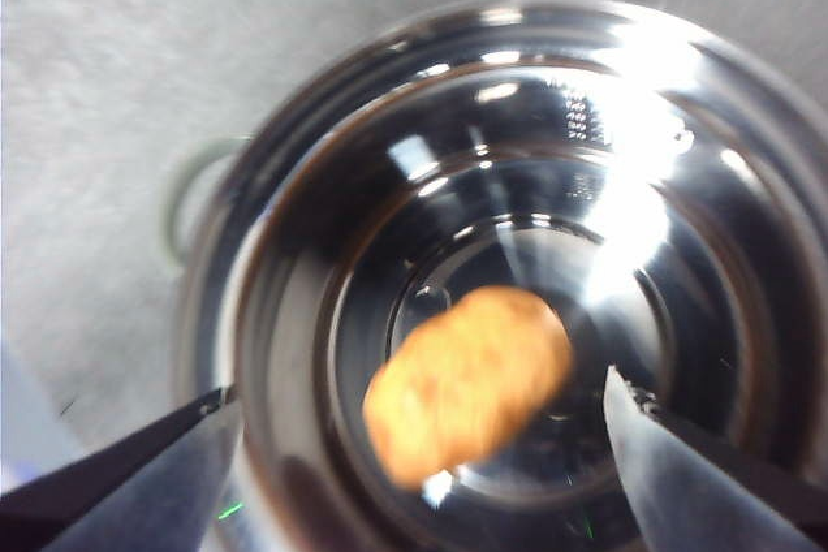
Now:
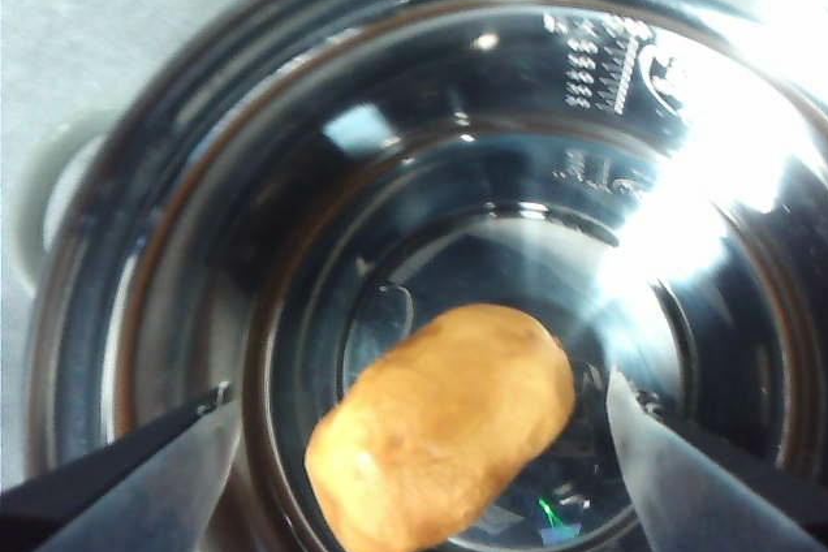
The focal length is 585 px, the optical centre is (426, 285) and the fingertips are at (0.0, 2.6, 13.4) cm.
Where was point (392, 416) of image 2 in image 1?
[430, 364]
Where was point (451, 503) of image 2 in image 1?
[472, 429]
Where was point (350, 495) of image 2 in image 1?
[398, 424]
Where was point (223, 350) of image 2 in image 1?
[298, 323]
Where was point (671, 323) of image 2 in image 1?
[650, 304]
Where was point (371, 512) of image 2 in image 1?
[413, 435]
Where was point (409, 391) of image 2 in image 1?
[442, 346]
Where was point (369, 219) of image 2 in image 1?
[414, 224]
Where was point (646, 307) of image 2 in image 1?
[630, 293]
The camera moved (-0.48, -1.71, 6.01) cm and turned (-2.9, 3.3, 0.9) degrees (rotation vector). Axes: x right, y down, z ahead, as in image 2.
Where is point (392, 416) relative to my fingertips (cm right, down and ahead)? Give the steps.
Match in image 1: (430, 364)
Lens distortion: small
Corrected for the turn = (430, 364) rotated by (2.9, -3.3, -0.9) degrees = (397, 334)
Parallax in y = 334 - 416 = -82 px
Pixels from centre = 334 - 285 = 49 px
Depth = (focal length * move down - pixels from centre * move ahead) / parallax = (585 * (-1.71) - 49 * 6.01) / (-82) = (-1000.35 - 294.49) / (-82) = -1294.84 / (-82) = 15.8 cm
Right of the camera = (x - centre x) * depth / focal length = (392 - 426) * 15.8 / 585 = -0.9 cm
Down from the camera = (y - centre y) * depth / focal length = (416 - 285) * 15.8 / 585 = 3.5 cm
Offset = (right, down, depth) - fingertips = (-0.9, 3.5, 15.8) - (0.0, 2.6, 13.4) = (-0.9, 0.9, 2.4) cm
Between the fingers? no
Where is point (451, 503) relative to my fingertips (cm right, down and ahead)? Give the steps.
Match in image 1: (472, 429)
Lens distortion: small
Corrected for the turn = (472, 429) rotated by (2.9, -3.3, -0.9) degrees = (440, 397)
Parallax in y = 397 - 503 = -106 px
Pixels from centre = 397 - 285 = 112 px
Depth = (focal length * move down - pixels from centre * move ahead) / parallax = (585 * (-1.71) - 112 * 6.01) / (-106) = (-1000.35 - 673.12) / (-106) = -1673.47 / (-106) = 15.8 cm
Right of the camera = (x - centre x) * depth / focal length = (451 - 426) * 15.8 / 585 = 0.7 cm
Down from the camera = (y - centre y) * depth / focal length = (503 - 285) * 15.8 / 585 = 5.9 cm
Offset = (right, down, depth) - fingertips = (0.7, 5.9, 15.8) - (0.0, 2.6, 13.4) = (0.7, 3.3, 2.4) cm
Between the fingers? no
